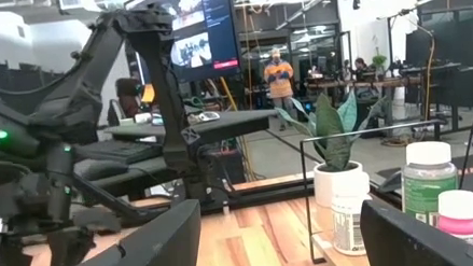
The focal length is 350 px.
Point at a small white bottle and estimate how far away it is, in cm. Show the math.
Position in the image: (351, 195)
Endpoints: (351, 179), (351, 254)
Span in pixels = 254 − 179 = 75 px
Physical span ≈ 9.2 cm
Depth = focal length × physical span ÷ span in pixels = 350 × 9.2 ÷ 75 = 42.9 cm
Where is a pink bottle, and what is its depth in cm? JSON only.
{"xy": [459, 200], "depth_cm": 35.0}
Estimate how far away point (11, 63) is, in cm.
406.1
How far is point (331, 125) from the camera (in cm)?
61.3
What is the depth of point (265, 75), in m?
4.725
